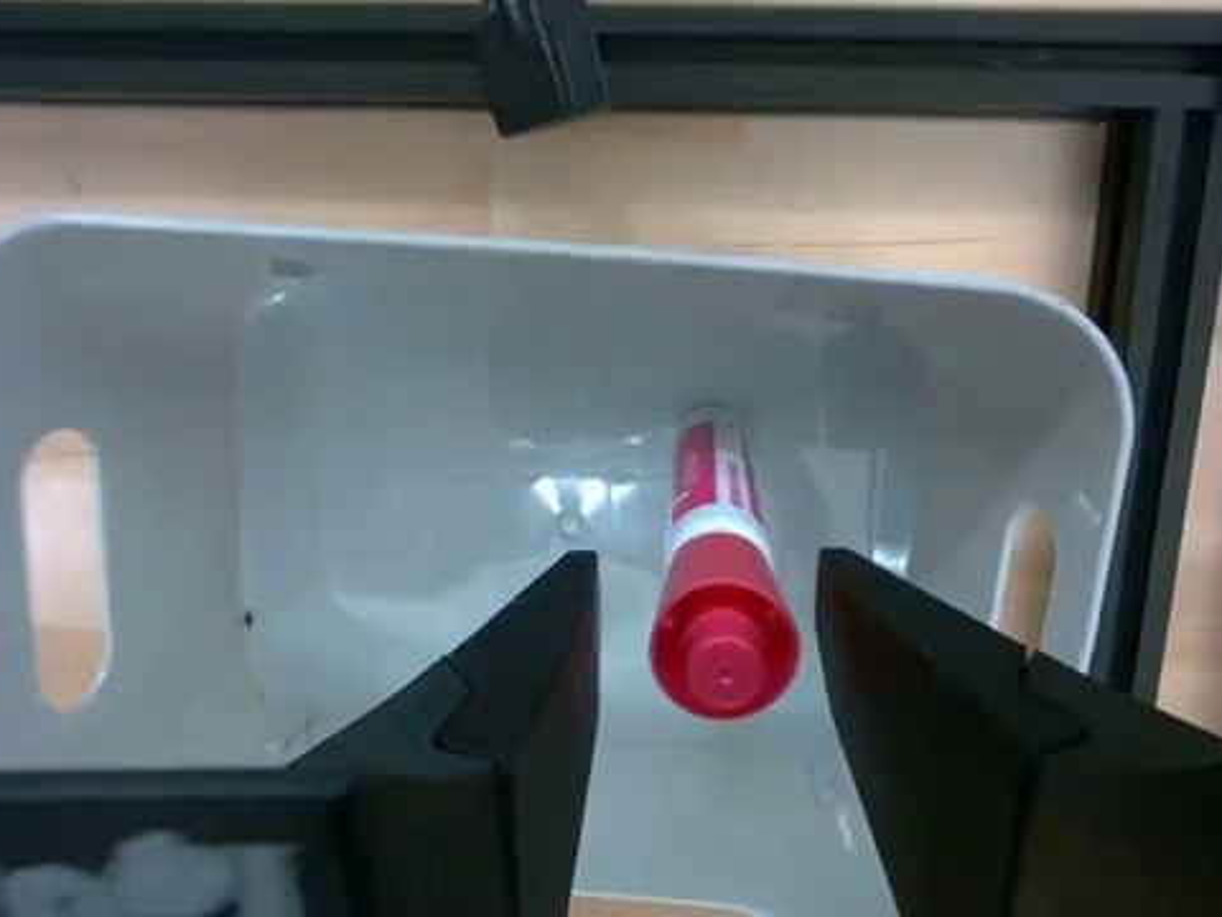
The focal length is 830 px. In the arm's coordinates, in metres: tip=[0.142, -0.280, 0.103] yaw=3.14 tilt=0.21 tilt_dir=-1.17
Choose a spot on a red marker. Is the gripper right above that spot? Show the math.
Red marker: at (716, 546)
Going straight down, the gripper lands at: (728, 594)
Offset right in the picture ≈ -0.002 m
Offset up in the picture ≈ 0.005 m
Picture right, in the arm's axes = (cos(yaw), sin(yaw)) = (cos(3.14), sin(3.14)) = (-1.000, 0.002)
Picture up, in the arm's axes = (-sin(yaw), cos(yaw)) = (-0.002, -1.000)
Move = offset right × picture right + offset up × picture up = -0.002 × (-1.000, 0.002) + 0.005 × (-0.002, -1.000) = (0.002, -0.005) m
Goal = tip + move = (0.142, -0.280) + (0.002, -0.005) = (0.144, -0.285) m
Length of the move = √(0.002² + (-0.005)²) = 0.005 m
Lined up (within 0.02 m)? 0.005 < 0.02, so yes
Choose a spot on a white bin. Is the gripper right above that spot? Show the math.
White bin: at (146, 334)
Going straight down, the gripper lands at: (728, 594)
Offset right in the picture ≈ -0.125 m
Offset up in the picture ≈ 0.032 m
Picture right, in the arm's axes = (cos(yaw), sin(yaw)) = (cos(3.14), sin(3.14)) = (-1.000, 0.002)
Picture up, in the arm's axes = (-sin(yaw), cos(yaw)) = (-0.002, -1.000)
Move = offset right × picture right + offset up × picture up = -0.125 × (-1.000, 0.002) + 0.032 × (-0.002, -1.000) = (0.125, -0.032) m
Goal = tip + move = (0.142, -0.280) + (0.125, -0.032) = (0.267, -0.312) m
Length of the move = √(0.125² + (-0.032)²) = 0.129 m
Lined up (within 0.02 m)? 0.129 ≥ 0.02, so no
